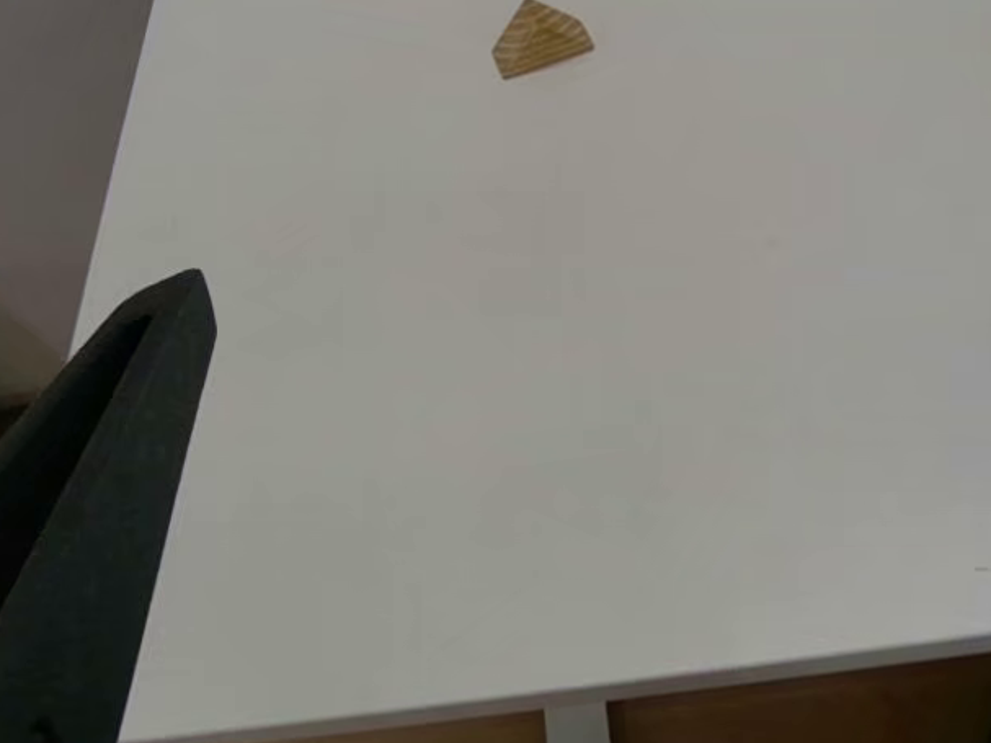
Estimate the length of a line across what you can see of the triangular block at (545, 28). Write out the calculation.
Actual span: about 4.4 cm
Opposite edges: (493, 47), (576, 18)
Span in the image = sqrt((576 - 493)^2 + (47 - 18)^2) = 88 px
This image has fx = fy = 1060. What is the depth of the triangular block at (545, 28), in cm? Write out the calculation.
Distance from the camera = focal length * actual span / span in the image = 1060 * 4.4 / 88 = 53.0 cm
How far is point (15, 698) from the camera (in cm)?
7.1
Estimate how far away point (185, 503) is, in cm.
41.6
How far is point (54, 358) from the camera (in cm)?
131.1
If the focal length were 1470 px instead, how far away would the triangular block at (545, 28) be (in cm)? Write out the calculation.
Distance from the camera = focal length * actual span / span in the image = 1470 * 4.4 / 88 = 73.5 cm
